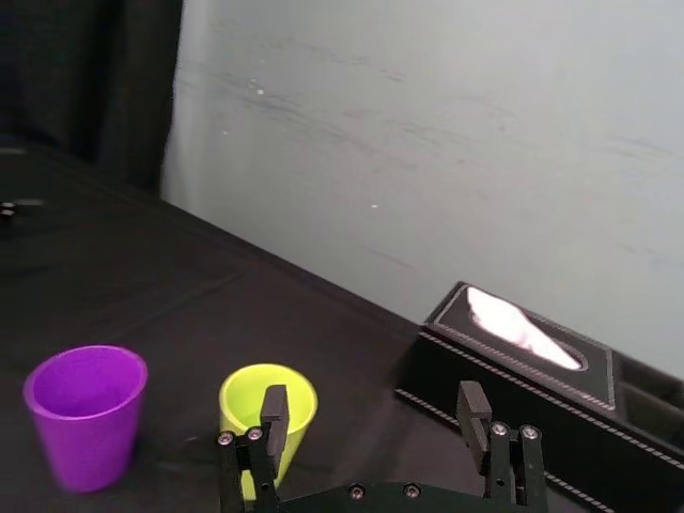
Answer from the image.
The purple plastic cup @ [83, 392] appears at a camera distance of 0.29 m.
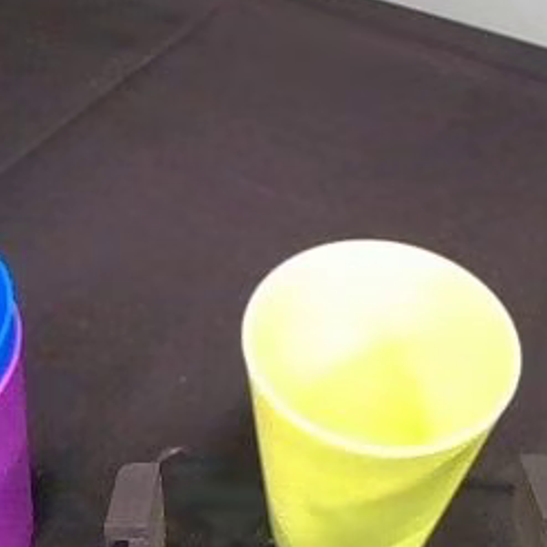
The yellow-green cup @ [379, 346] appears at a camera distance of 0.24 m.
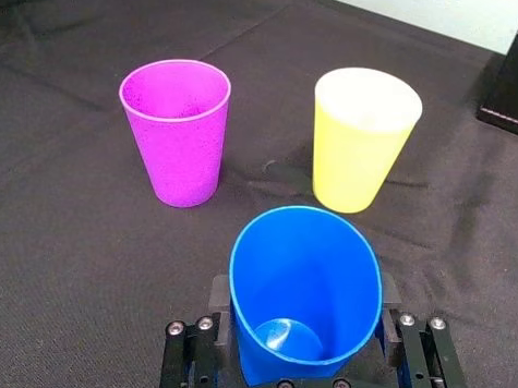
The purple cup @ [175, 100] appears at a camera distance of 0.28 m.
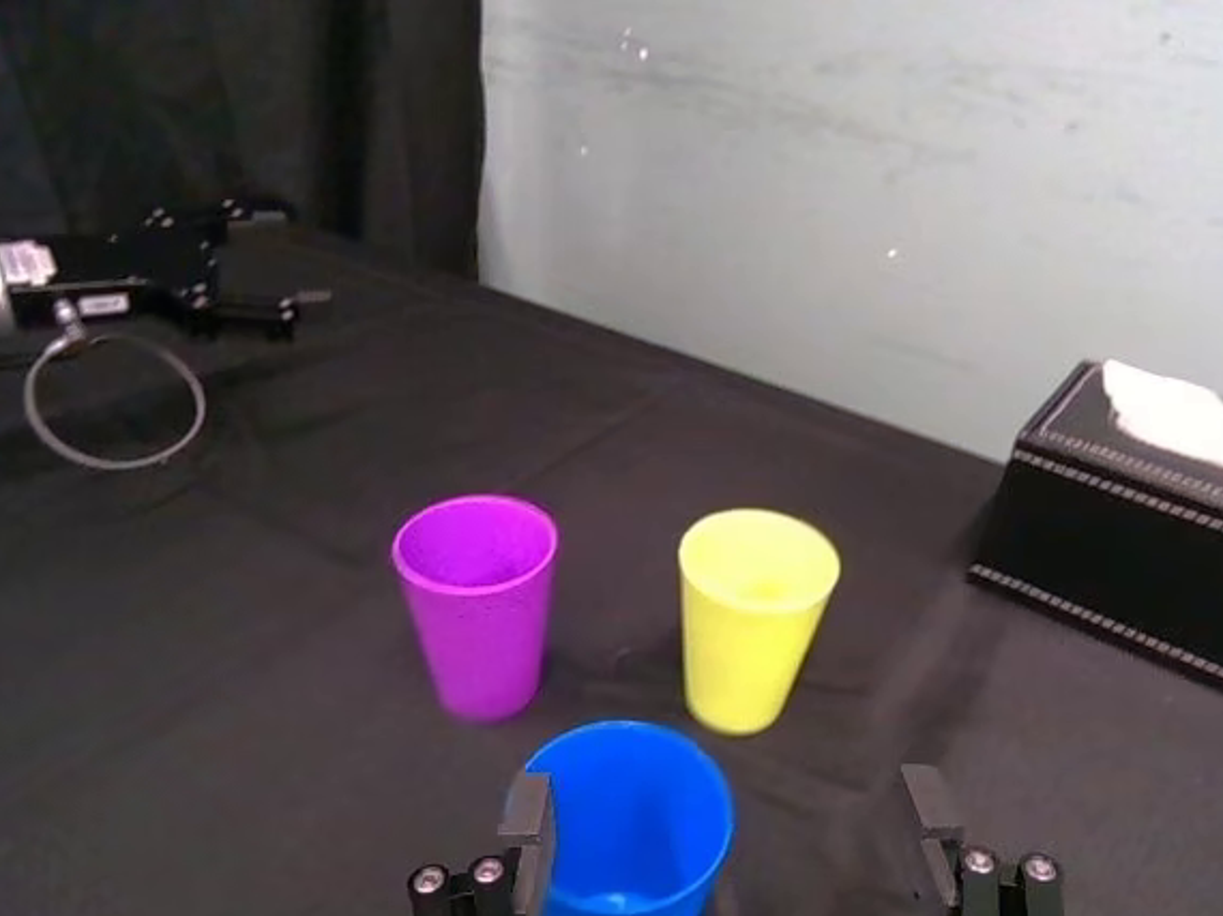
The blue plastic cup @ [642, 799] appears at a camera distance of 0.28 m.
